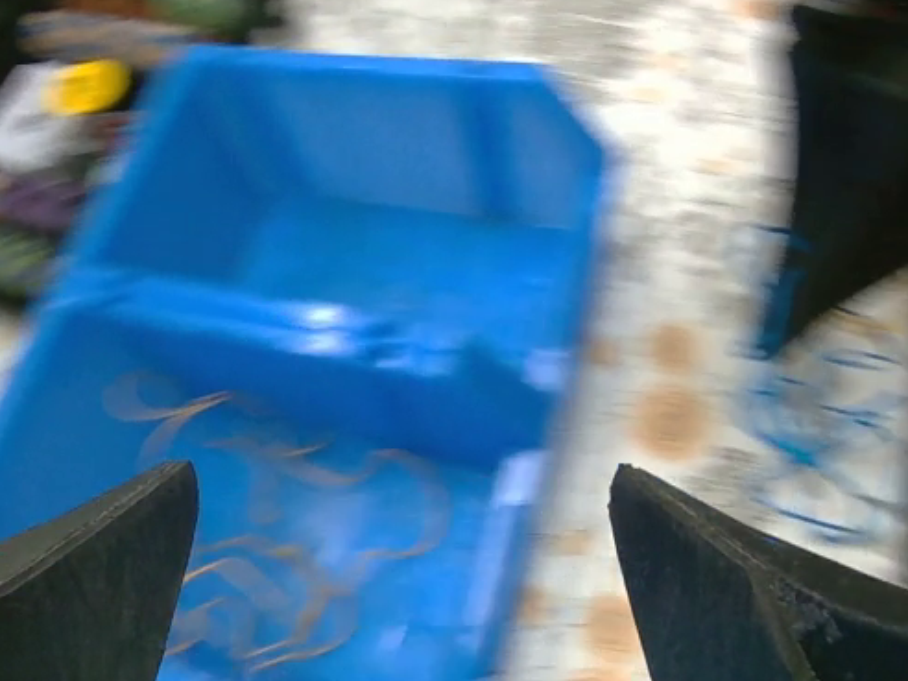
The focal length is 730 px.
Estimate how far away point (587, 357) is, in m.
0.391
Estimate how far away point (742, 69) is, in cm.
44.2
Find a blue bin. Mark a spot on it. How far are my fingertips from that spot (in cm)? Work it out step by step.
Where the fingertips would meet: at (403, 483), depth ≈ 14.9 cm
Blue bin: at (340, 351), depth ≈ 29.5 cm
Ahead = object depth − fingertip depth = 29.5 − 14.9 = 14.6 cm
Right of the fingertips ≈ -2.7 cm
Down from the fingertips ≈ -3.6 cm
Total distance = √(ahead² + right² + down²) = √(14.6² + (-2.7)² + (-3.6)²) = 15.3 cm
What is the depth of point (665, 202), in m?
0.418
